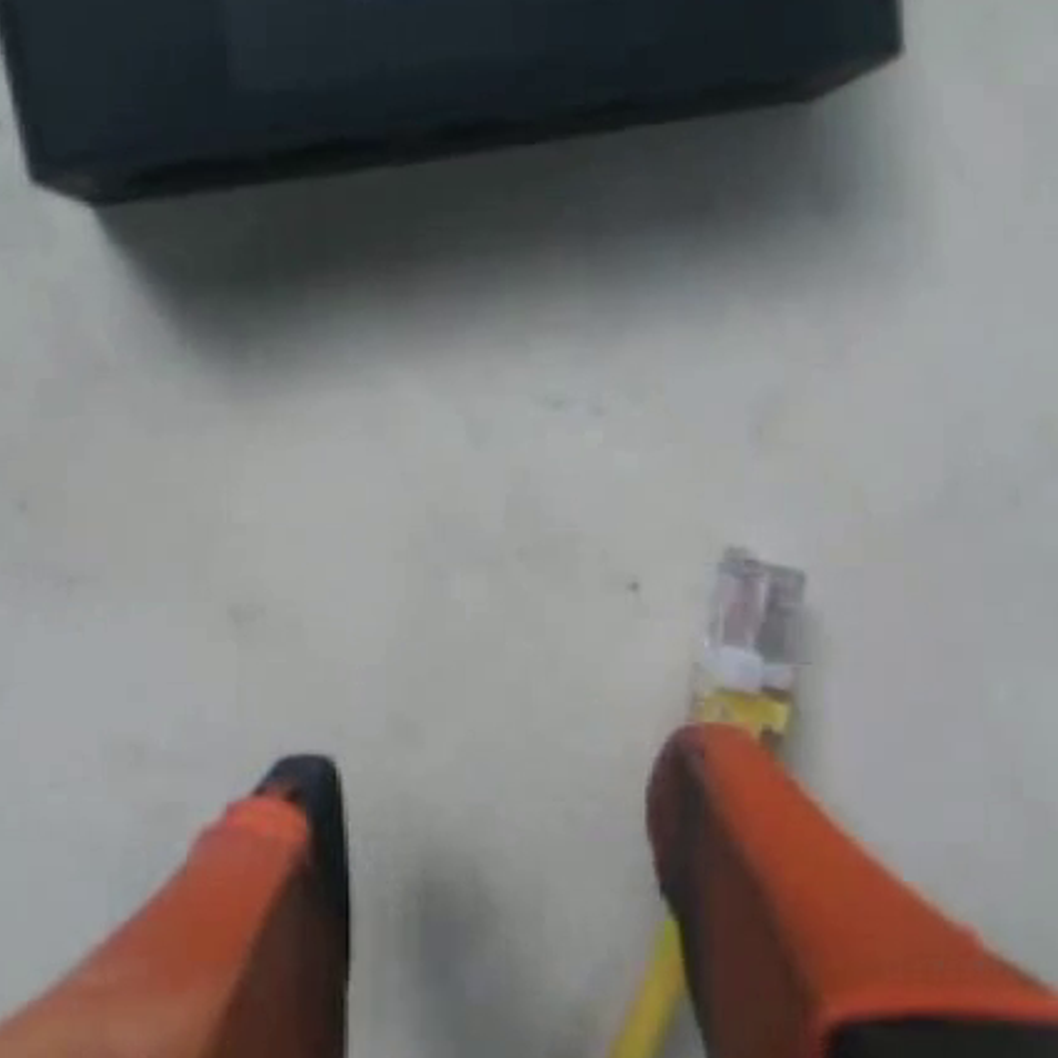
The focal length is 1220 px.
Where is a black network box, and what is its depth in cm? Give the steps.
Pixel: (165, 78)
Endpoints: (13, 84), (835, 84)
Apparent span = 835 - 13 = 822 px
Real span ~ 8.2 cm
Depth = focal length * real span / apparent span = 1220 * 8.2 / 822 = 12.2 cm
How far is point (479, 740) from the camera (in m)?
0.152
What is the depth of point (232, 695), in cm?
14.8
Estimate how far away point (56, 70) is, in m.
0.114
